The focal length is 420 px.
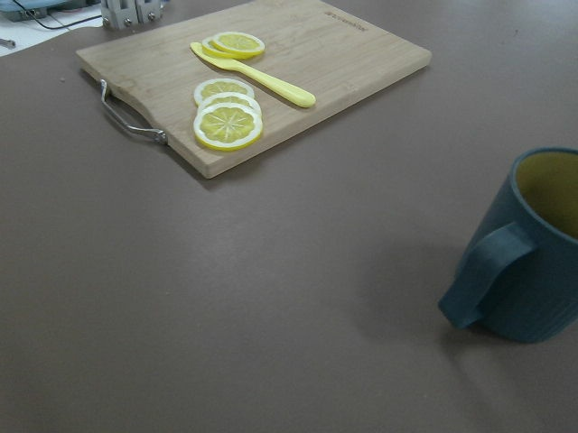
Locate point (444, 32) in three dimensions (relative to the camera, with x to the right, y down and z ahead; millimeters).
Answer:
(215, -260, 582)

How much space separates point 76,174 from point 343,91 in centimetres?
26.1

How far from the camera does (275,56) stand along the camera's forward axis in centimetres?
46.7

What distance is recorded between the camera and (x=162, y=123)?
371 mm

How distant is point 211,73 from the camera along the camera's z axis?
0.432 m

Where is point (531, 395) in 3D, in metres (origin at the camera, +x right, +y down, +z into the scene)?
(0.142, 0.104, 0.245)

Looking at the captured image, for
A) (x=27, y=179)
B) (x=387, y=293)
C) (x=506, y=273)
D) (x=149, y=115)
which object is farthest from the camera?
(x=149, y=115)

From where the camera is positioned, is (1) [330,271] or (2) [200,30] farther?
(2) [200,30]

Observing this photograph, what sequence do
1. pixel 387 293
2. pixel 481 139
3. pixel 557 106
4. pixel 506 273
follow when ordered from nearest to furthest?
pixel 506 273 → pixel 387 293 → pixel 481 139 → pixel 557 106

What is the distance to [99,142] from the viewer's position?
37.3cm

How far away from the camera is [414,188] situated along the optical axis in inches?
14.20

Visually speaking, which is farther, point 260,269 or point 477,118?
point 477,118

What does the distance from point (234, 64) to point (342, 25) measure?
0.590 ft

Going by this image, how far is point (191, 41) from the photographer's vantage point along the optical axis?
0.477 metres

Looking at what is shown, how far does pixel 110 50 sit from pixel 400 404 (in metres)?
0.441

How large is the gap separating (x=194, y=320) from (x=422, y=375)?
0.466ft

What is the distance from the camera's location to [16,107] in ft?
1.316

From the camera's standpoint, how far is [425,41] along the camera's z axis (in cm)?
55.6

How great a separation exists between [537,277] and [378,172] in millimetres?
173

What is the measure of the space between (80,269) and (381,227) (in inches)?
8.61

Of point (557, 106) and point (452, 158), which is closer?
point (452, 158)

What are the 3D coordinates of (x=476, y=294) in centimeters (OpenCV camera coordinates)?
(10.2, 4.1, 23.0)

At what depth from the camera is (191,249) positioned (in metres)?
0.301
